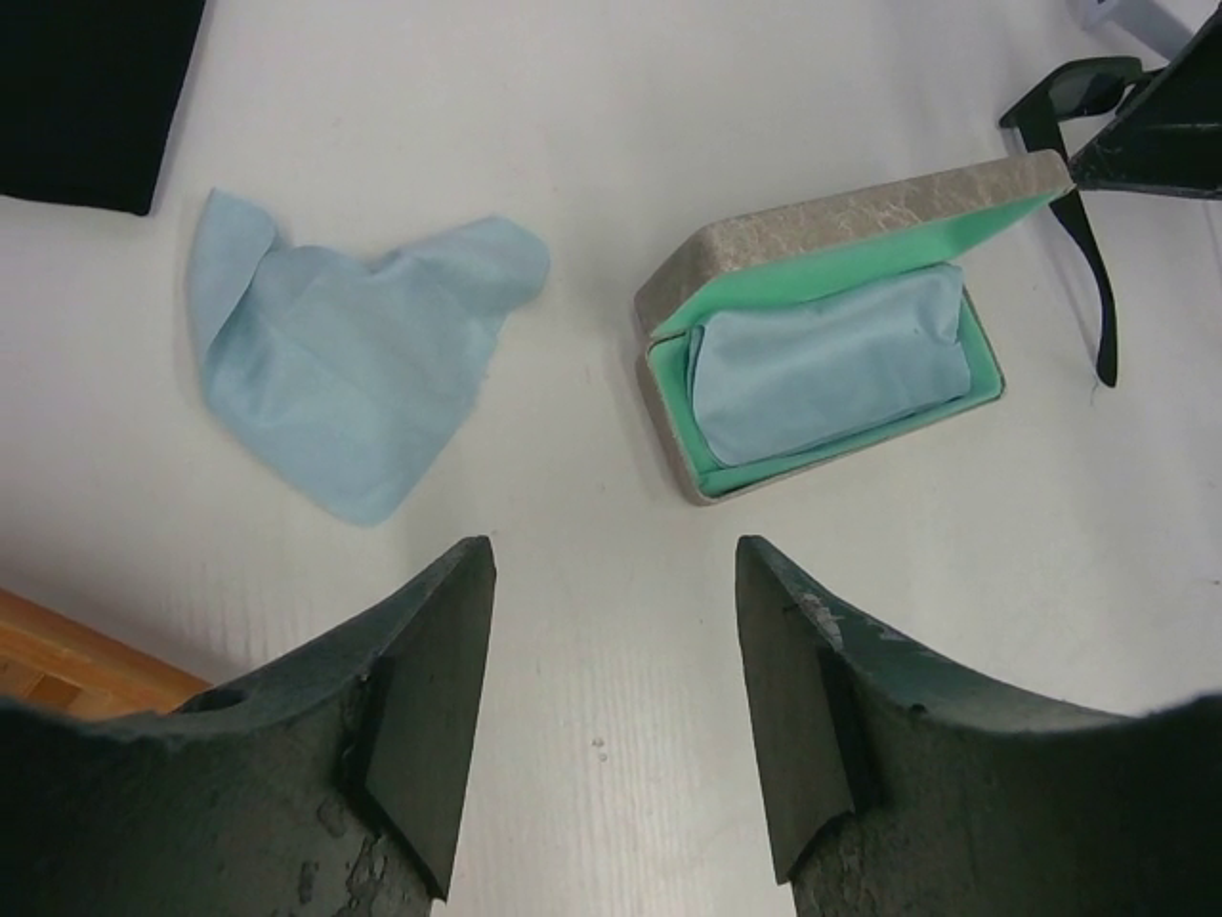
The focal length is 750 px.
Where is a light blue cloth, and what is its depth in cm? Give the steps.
Position in the image: (346, 373)
Edges: (197, 237), (477, 399)
Size in the image = sqrt((477 - 197)**2 + (399 - 237)**2) = 323 px
Actual size ~ 10.5 cm
Distance from the camera = focal length * actual size / size in the image = 750 * 10.5 / 323 = 24.4 cm
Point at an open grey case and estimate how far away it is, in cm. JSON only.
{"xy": [842, 344], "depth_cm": 32.1}
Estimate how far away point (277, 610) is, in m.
0.24
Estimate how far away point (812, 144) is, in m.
0.34
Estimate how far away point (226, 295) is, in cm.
23.9
